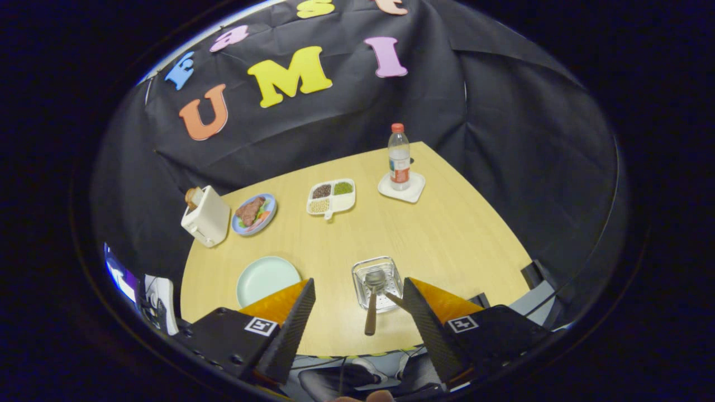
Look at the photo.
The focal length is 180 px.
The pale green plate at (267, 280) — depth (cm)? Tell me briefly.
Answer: Close to 37.6 centimeters.
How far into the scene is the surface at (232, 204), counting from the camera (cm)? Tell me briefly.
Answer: It's about 67.8 centimeters away.
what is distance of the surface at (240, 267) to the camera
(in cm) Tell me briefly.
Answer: 42.0 centimeters, roughly.
